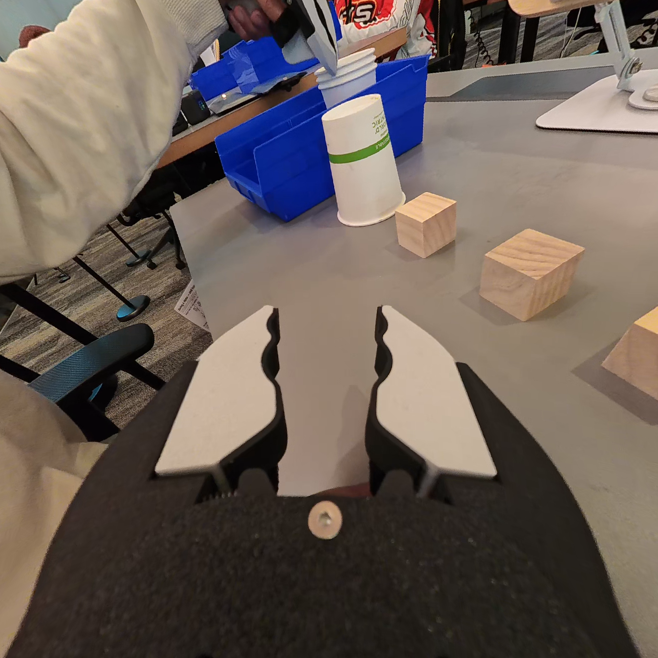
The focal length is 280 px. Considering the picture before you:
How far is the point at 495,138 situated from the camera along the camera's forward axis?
0.382m

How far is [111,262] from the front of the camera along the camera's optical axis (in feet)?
9.240

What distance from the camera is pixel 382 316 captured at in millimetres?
116

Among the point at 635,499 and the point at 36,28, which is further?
the point at 36,28

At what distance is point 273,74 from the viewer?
0.762 metres

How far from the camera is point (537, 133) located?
0.355m

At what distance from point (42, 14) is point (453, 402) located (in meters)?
5.522

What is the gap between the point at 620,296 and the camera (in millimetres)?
182

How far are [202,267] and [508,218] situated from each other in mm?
378

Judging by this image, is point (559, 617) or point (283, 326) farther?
point (283, 326)

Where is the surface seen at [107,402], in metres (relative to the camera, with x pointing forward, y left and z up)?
(1.405, 1.129, -0.374)

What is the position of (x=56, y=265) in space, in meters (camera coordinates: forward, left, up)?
(0.316, 0.312, 0.073)

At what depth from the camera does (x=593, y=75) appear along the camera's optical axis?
1.363 ft

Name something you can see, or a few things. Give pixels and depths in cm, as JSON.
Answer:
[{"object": "dark office chair", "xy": [89, 359], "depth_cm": 39.1}, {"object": "round-based black stand", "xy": [133, 307], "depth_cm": 190.0}, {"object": "wooden-topped table", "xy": [249, 107], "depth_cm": 65.2}, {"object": "desk", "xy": [498, 199], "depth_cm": 29.1}]

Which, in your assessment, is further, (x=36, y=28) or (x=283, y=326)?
(x=36, y=28)

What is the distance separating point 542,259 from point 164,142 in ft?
1.420

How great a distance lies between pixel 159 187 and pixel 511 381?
2.379m

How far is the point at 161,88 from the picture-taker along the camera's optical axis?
1.086 ft
